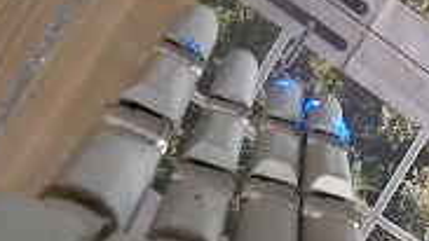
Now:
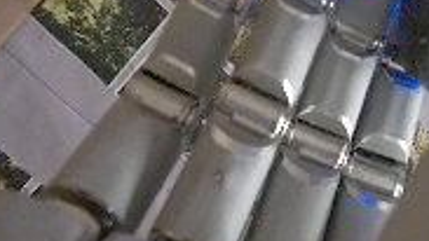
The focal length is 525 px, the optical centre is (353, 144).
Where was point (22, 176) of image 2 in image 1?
out of view
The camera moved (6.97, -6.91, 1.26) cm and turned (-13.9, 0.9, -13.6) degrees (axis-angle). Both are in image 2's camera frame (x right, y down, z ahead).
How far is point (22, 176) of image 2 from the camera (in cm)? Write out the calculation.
Same point in image 1: out of view, so can't triangulate
Depth: about 62.5 cm
